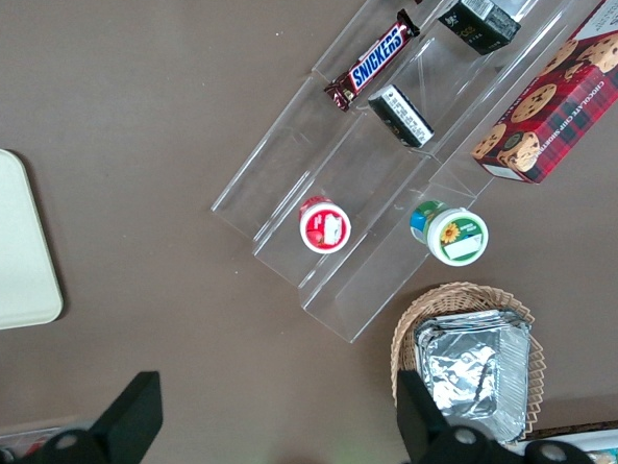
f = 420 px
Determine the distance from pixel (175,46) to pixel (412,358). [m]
approx. 0.546 m
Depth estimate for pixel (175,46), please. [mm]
approx. 531 mm
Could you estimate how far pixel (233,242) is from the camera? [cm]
approx. 59.6 cm
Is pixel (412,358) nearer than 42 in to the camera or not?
yes
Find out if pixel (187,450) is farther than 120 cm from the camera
no
